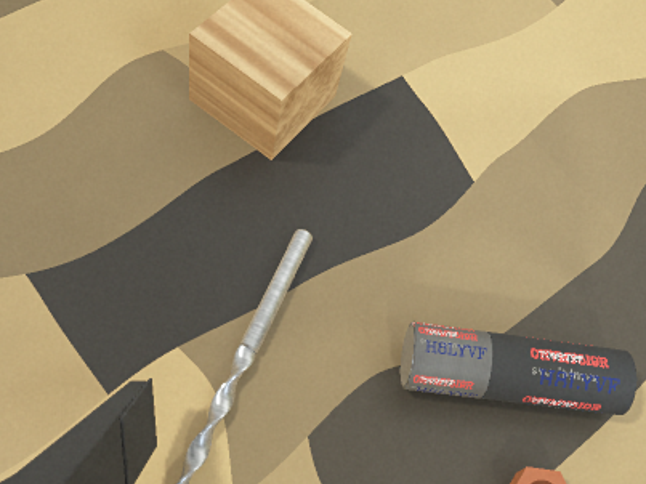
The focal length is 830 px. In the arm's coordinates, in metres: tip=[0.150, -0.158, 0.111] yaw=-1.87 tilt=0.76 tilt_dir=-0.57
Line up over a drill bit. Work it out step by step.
Drill bit: pixel (239, 366)
Going straight down, the gripper lands at: (397, 440)
Offset right in the image ≈ -0.034 m
Offset up in the image ≈ 0.012 m
Image right, in the arm's axes = (cos(yaw), sin(yaw)) = (cos(-1.87), sin(-1.87)) = (-0.295, -0.956)
Image up, in the arm's axes = (-sin(yaw), cos(yaw)) = (0.956, -0.295)
Move = offset right × image right + offset up × image up = -0.034 × (-0.295, -0.956) + 0.012 × (0.956, -0.295) = (0.022, 0.029) m
New position = tip + move = (0.150, -0.158) + (0.022, 0.029) = (0.172, -0.129) m
Distance to move = √(0.022² + 0.029²) = 0.036 m
Lined up before the move (within 0.02 m)? 0.036 ≥ 0.02, so no
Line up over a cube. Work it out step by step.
Cube: pixel (266, 64)
Going straight down, the gripper lands at: (397, 440)
Offset right in the image ≈ -0.035 m
Offset up in the image ≈ 0.074 m
Image right, in the arm's axes = (cos(yaw), sin(yaw)) = (cos(-1.87), sin(-1.87)) = (-0.295, -0.956)
Image up, in the arm's axes = (-sin(yaw), cos(yaw)) = (0.956, -0.295)
Move = offset right × image right + offset up × image up = -0.035 × (-0.295, -0.956) + 0.074 × (0.956, -0.295) = (0.081, 0.012) m
New position = tip + move = (0.150, -0.158) + (0.081, 0.012) = (0.231, -0.146) m
Distance to move = √(0.081² + 0.012²) = 0.082 m
Lined up before the move (within 0.02 m)? 0.082 ≥ 0.02, so no
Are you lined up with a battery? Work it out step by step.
Battery: pixel (516, 369)
Going straight down, the gripper lands at: (397, 440)
Offset right in the image ≈ 0.023 m
Offset up in the image ≈ 0.012 m
Image right, in the arm's axes = (cos(yaw), sin(yaw)) = (cos(-1.87), sin(-1.87)) = (-0.295, -0.956)
Image up, in the arm's axes = (-sin(yaw), cos(yaw)) = (0.956, -0.295)
Move = offset right × image right + offset up × image up = 0.023 × (-0.295, -0.956) + 0.012 × (0.956, -0.295) = (0.005, -0.026) m
New position = tip + move = (0.150, -0.158) + (0.005, -0.026) = (0.155, -0.184) m
Distance to move = √(0.005² + (-0.026)²) = 0.026 m
Lined up (within 0.02 m)? 0.026 ≥ 0.02, so no
